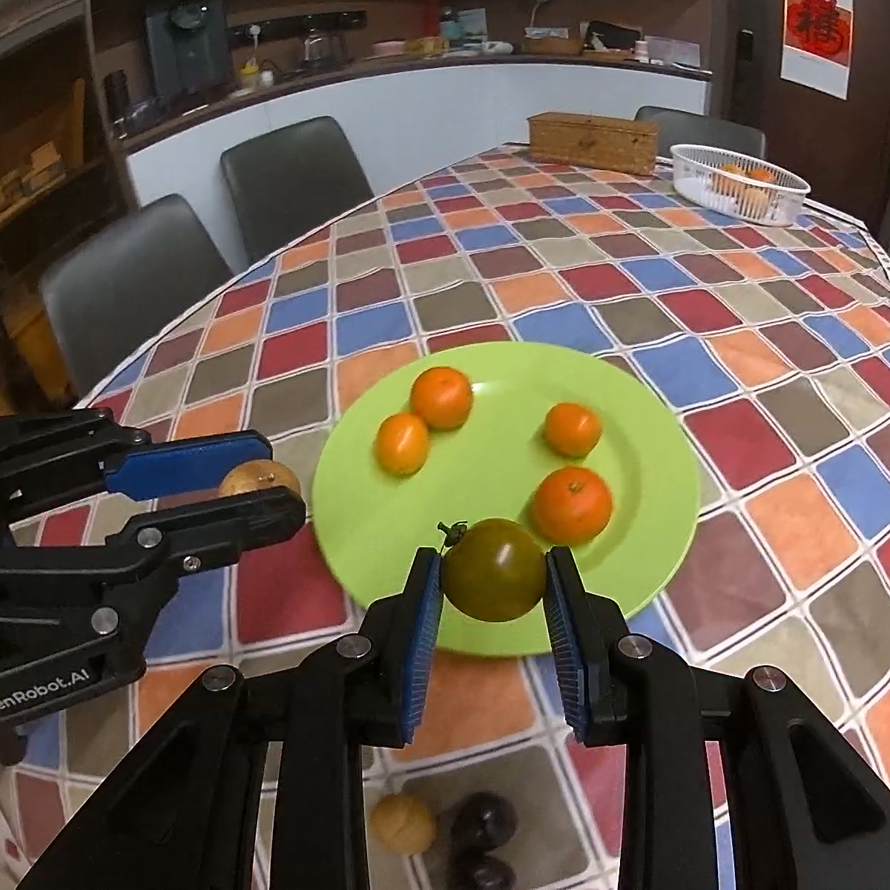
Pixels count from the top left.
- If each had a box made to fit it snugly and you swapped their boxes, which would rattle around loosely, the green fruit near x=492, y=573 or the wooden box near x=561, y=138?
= the green fruit
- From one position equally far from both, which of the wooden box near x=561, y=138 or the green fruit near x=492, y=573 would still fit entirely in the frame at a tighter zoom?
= the green fruit
